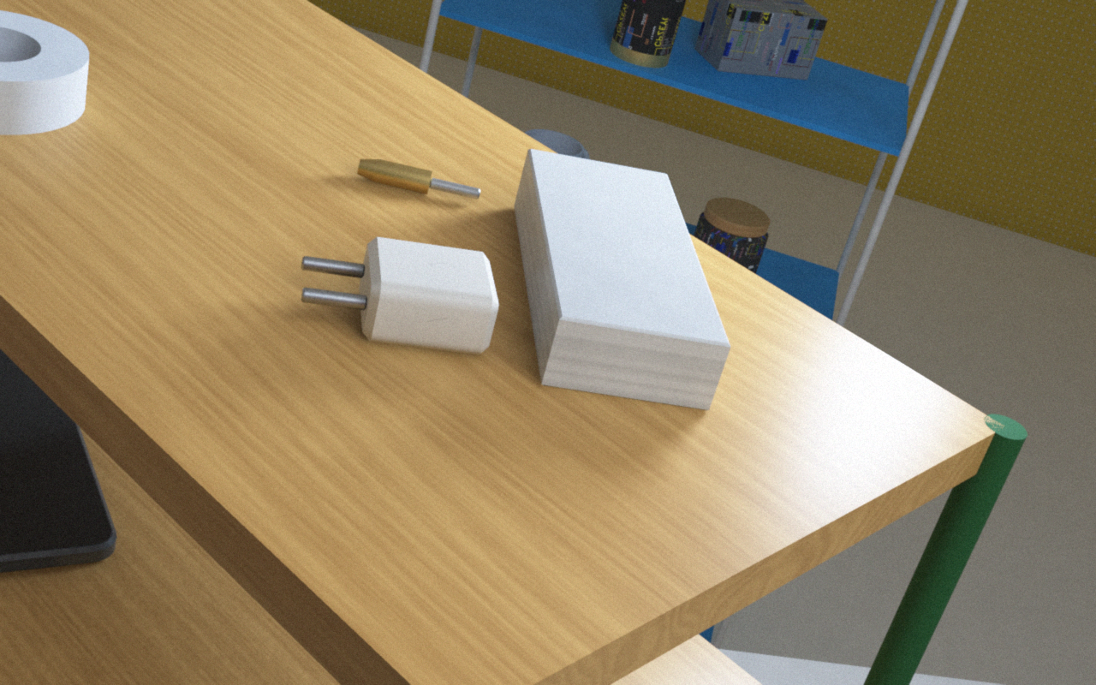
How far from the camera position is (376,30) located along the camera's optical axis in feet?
13.090

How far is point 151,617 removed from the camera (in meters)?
0.530

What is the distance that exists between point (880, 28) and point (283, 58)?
3.281 m

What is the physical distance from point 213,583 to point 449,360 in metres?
0.173

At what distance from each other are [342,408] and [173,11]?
290 millimetres

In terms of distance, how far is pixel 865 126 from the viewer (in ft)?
5.557

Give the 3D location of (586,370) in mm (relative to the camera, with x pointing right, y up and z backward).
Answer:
(11, -8, -433)

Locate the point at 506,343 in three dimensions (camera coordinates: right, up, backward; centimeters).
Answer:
(-1.3, 0.0, -45.1)

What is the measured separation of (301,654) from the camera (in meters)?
0.531

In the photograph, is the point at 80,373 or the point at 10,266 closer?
the point at 80,373

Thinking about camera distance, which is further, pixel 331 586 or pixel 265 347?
pixel 265 347

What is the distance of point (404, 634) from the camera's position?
330 millimetres

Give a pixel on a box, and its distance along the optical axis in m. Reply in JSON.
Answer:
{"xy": [616, 283], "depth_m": 0.449}

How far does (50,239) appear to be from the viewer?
44.1cm

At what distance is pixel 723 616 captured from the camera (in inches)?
15.25

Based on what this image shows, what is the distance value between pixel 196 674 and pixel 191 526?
16.4 cm

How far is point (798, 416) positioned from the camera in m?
0.454
